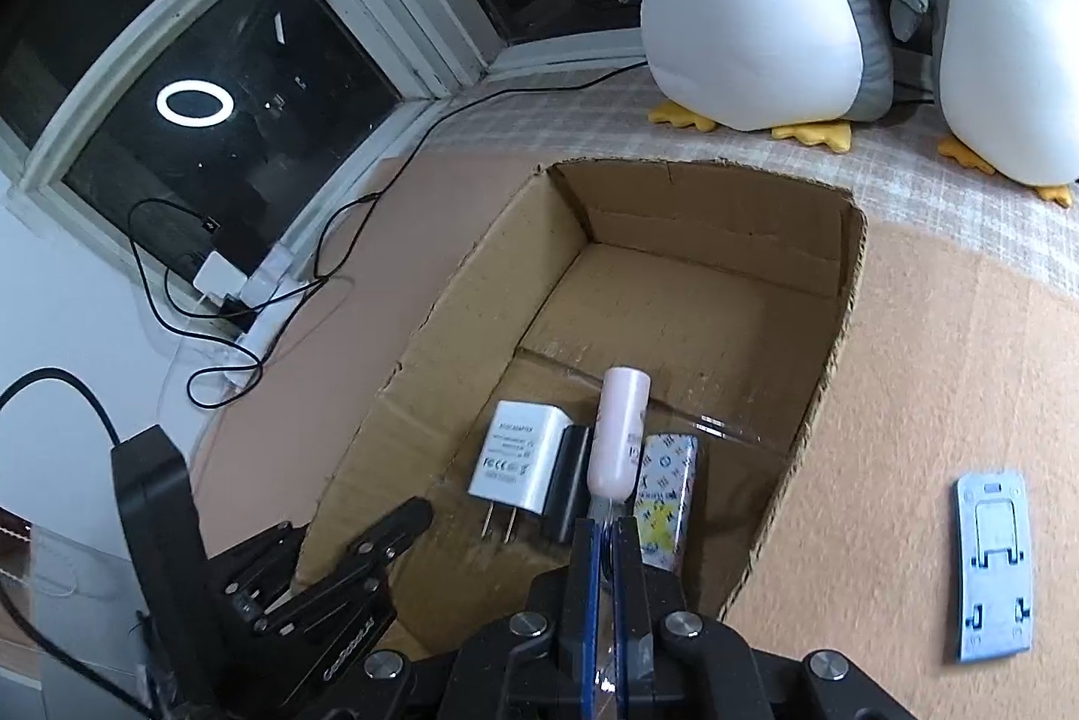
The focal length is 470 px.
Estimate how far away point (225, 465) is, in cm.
35.2
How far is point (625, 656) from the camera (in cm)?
7.2
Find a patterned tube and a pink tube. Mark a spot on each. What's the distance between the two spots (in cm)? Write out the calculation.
Patterned tube: at (667, 492), depth ~ 18.1 cm
Pink tube: at (619, 443), depth ~ 18.9 cm
Gap in the image plane ~ 2.7 cm
Depth gap = 18.9 - 18.1 = 0.8 cm
Total distance = sqrt(gap in the image plane**2 + depth gap**2) = sqrt(2.7**2 + 0.8**2) = 2.8 cm
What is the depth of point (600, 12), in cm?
36.7
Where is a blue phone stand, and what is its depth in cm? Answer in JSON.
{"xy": [992, 563], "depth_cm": 13.0}
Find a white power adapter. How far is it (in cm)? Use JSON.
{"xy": [516, 465], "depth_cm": 19.8}
